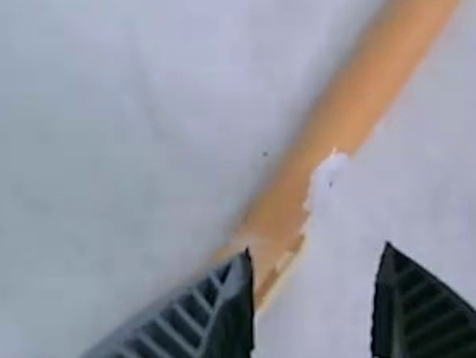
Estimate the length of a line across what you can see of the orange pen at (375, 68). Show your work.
Actual size: about 1.2 cm
Edge pixels: (352, 53), (403, 87)
Apparent size = sqrt((403 - 352)^2 + (87 - 53)^2) = 61 px
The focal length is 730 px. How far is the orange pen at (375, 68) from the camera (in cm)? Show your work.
Distance = focal length * actual size / apparent size = 730 * 1.2 / 61 = 14.4 cm
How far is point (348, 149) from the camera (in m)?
0.148
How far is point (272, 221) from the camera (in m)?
0.150
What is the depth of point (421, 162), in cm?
14.7
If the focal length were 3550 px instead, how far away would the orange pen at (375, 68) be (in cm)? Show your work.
Distance = focal length * actual size / apparent size = 3550 * 1.2 / 61 = 69.8 cm
